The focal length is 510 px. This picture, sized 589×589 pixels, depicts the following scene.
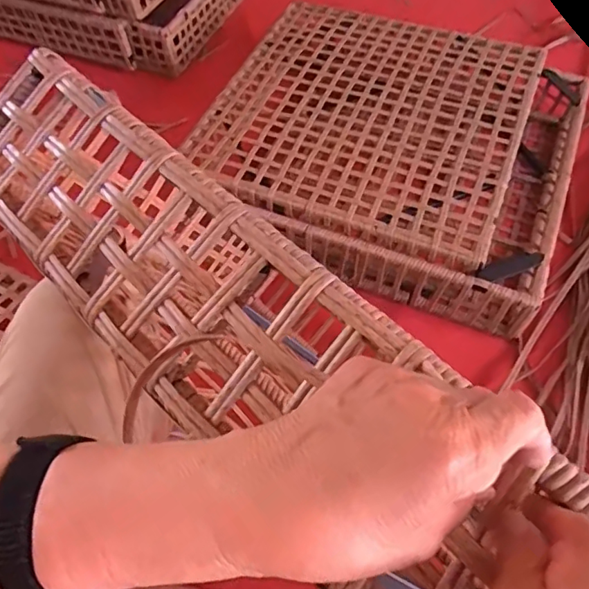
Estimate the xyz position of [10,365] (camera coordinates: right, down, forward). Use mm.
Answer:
(-247, 62, 445)

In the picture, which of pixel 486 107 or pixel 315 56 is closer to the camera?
pixel 486 107

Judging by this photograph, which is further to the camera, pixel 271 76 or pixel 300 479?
pixel 271 76

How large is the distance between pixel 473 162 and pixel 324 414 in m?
0.898

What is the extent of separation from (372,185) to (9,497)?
0.867m

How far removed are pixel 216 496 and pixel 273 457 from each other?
1.06 inches

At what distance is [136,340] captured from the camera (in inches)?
13.72

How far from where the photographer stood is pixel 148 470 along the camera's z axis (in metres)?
0.226

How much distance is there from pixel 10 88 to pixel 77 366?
0.817 feet

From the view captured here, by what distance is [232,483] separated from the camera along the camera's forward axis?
20.4 centimetres

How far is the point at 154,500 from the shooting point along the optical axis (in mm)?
216

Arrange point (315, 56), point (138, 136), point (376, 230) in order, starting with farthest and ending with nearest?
point (315, 56), point (376, 230), point (138, 136)

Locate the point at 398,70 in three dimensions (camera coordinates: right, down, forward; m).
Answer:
(0.231, -0.498, 1.136)

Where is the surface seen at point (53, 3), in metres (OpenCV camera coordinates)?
(-0.595, -0.717, 1.244)

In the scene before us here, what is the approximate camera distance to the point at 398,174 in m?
0.977

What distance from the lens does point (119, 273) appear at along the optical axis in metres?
0.358

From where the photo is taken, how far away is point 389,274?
978mm

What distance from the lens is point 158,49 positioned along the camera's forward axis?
50.87 inches

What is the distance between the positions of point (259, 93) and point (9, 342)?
83.0 cm

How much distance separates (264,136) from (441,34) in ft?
1.716

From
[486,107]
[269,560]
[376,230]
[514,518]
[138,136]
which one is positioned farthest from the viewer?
[486,107]

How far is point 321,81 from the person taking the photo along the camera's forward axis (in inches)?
44.41

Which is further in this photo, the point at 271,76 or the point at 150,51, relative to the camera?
the point at 150,51
